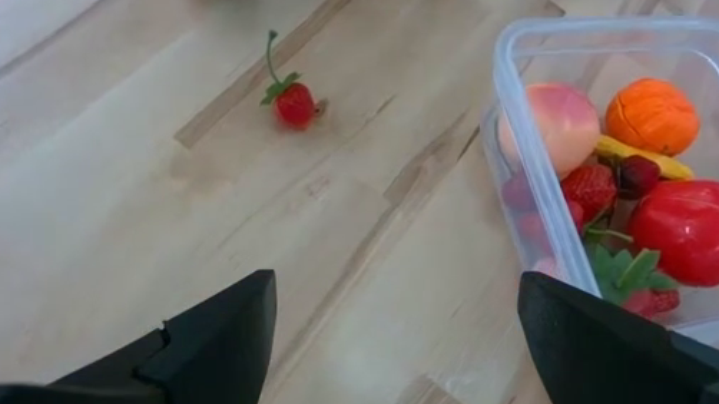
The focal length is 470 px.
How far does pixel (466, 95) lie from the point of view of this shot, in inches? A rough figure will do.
Around 12 inches.
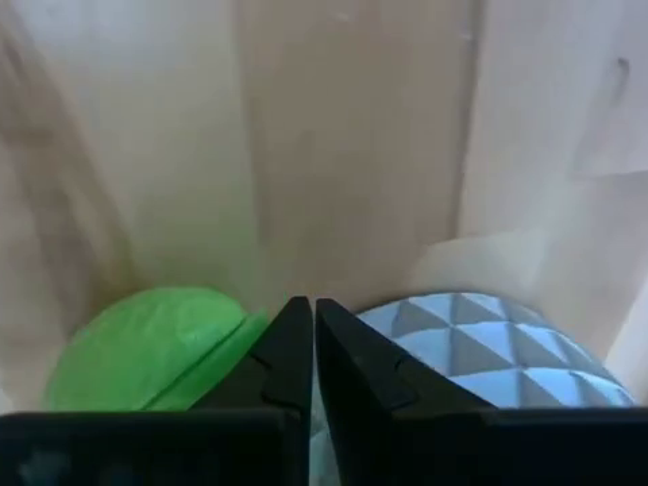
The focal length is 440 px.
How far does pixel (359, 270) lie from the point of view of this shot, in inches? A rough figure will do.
Around 5 inches.
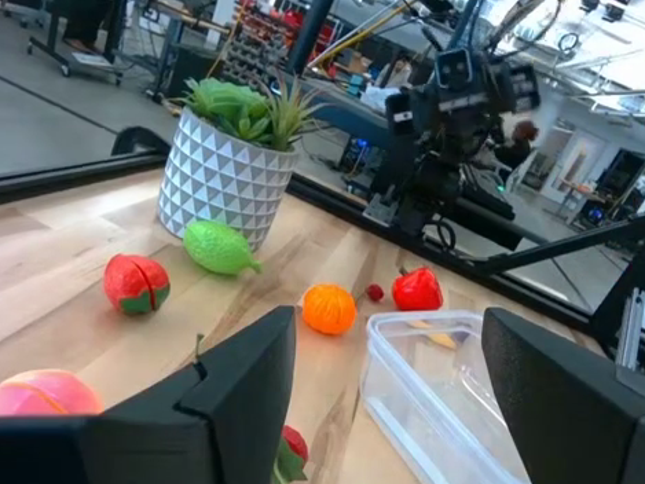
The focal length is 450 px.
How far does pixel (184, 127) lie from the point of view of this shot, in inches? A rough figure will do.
Around 18 inches.
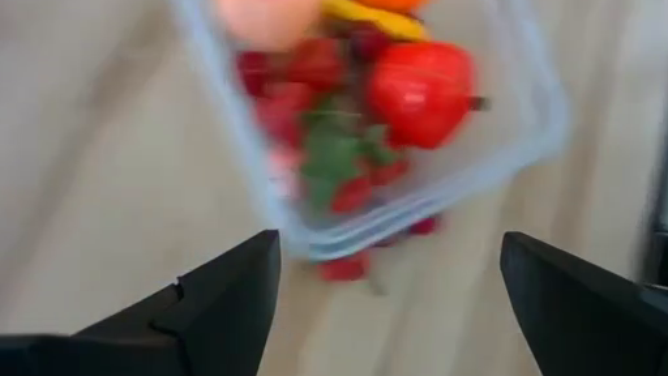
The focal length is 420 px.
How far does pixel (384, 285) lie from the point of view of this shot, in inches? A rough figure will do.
Around 10 inches.
